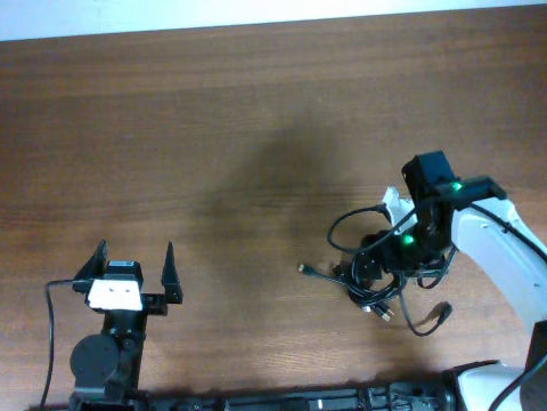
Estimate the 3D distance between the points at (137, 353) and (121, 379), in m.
0.06
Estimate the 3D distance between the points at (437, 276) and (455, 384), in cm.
16.0
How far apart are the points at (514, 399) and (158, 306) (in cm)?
44.1
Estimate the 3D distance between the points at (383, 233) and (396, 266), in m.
0.05
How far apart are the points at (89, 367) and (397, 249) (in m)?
0.44
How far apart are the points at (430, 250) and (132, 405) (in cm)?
44.6
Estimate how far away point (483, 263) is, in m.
0.56
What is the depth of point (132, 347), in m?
0.68
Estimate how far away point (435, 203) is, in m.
0.62
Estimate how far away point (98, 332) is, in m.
0.61
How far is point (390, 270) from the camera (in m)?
0.74
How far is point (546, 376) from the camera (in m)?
0.44
